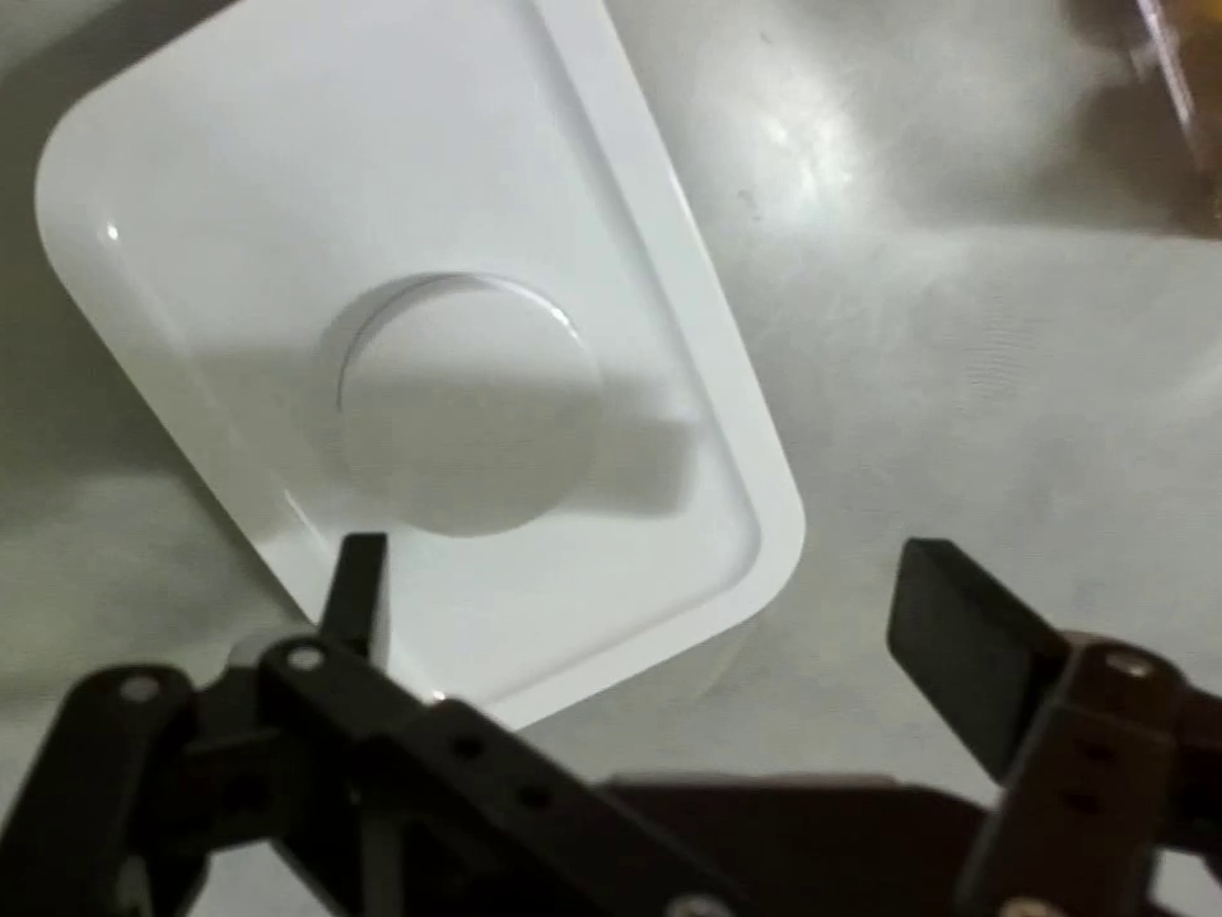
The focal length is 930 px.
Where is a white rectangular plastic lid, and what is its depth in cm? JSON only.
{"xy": [374, 246], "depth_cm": 17.1}
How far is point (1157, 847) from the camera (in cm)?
8.0
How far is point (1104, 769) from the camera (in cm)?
8.9
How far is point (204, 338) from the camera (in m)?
0.175
